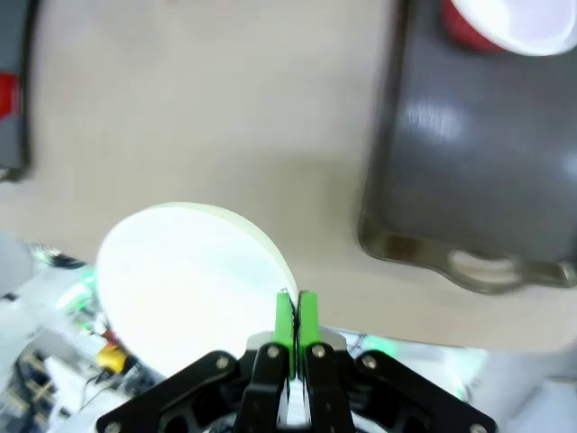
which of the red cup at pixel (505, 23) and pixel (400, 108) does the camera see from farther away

Pixel (400, 108).

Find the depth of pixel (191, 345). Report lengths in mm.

168 millimetres.

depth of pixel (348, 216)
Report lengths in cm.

31.7 centimetres.

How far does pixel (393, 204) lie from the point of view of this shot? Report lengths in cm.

30.0 centimetres.

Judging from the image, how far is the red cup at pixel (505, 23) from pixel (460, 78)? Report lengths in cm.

10.8 centimetres.

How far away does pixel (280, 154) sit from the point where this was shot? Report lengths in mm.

309 millimetres.

